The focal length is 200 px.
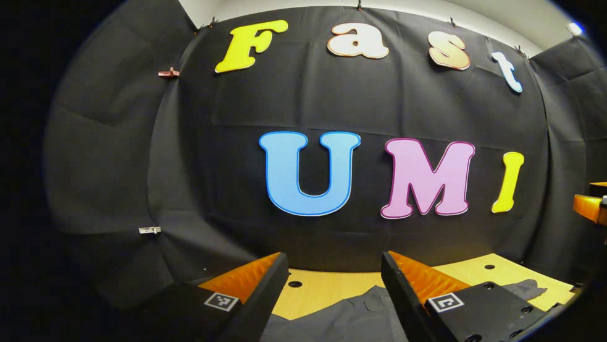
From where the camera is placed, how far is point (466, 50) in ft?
1.595

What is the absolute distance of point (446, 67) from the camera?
527 mm

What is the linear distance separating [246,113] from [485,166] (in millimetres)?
951

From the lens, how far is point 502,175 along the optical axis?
1.683 feet

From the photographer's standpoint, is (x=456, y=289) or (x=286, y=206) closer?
(x=456, y=289)

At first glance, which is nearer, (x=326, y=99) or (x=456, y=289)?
(x=456, y=289)

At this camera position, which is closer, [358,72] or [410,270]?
[410,270]

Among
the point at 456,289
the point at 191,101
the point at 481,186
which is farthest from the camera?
the point at 191,101

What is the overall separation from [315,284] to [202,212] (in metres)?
0.549

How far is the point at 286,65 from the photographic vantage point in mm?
634

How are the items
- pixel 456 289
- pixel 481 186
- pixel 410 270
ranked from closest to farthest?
pixel 456 289 → pixel 410 270 → pixel 481 186

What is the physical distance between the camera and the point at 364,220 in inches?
25.47

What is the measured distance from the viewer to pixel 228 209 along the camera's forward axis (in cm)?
71.0

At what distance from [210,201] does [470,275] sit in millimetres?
1120

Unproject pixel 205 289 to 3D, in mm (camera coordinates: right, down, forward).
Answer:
(-54, 68, 76)

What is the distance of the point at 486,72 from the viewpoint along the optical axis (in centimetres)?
46.5

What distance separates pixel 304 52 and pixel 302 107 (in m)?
0.262

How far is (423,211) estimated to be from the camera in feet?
1.963

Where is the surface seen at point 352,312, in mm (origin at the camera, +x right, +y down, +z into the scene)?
(126, 496, 450)

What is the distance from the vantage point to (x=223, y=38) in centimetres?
66.5

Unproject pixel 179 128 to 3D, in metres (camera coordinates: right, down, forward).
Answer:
(-0.526, -0.189, 0.692)

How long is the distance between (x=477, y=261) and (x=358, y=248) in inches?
24.54

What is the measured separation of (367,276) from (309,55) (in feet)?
3.307
